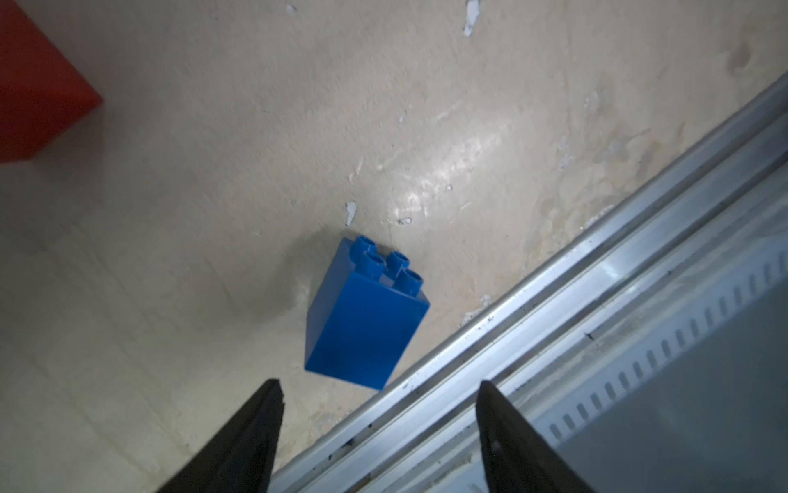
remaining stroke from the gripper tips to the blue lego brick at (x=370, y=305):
10 mm
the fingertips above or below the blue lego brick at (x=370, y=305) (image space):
below
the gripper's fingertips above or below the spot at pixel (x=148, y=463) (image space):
above
